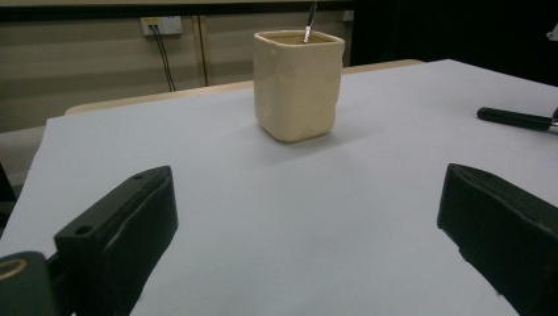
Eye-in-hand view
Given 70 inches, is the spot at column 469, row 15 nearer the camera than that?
yes

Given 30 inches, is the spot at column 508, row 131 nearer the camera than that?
yes

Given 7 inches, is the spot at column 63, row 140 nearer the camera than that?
no

